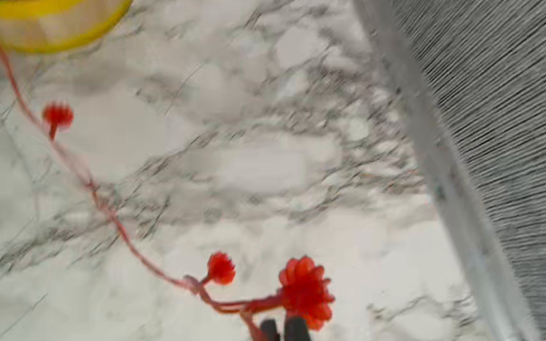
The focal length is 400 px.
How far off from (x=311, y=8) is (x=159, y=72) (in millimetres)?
175

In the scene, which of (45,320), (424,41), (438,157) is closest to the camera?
(45,320)

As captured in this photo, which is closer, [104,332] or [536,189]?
[104,332]

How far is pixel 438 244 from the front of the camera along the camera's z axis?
0.370 meters

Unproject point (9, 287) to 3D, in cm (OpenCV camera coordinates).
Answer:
(-19.4, 7.8, 31.0)

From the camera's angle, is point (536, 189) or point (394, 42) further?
point (394, 42)

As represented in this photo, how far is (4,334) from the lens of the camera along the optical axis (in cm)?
30.2

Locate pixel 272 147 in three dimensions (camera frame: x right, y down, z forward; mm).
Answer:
(0, -22, 366)

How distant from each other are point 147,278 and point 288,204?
127mm

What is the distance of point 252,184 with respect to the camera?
355mm

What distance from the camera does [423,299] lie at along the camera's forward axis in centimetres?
35.4

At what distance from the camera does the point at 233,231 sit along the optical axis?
1.125ft

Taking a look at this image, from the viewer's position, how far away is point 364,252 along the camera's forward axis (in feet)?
1.170

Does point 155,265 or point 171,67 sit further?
point 171,67

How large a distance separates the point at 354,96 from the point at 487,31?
0.139 m

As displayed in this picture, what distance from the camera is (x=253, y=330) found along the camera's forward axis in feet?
0.309

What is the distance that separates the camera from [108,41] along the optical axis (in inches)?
14.45

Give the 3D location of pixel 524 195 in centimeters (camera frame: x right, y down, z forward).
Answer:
(24.3, 2.1, 38.1)

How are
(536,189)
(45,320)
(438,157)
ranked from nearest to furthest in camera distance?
(45,320)
(536,189)
(438,157)

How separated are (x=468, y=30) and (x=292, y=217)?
0.252m

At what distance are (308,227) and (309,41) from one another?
0.584 feet

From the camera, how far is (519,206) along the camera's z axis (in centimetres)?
39.0

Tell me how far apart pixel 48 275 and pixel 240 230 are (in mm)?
147
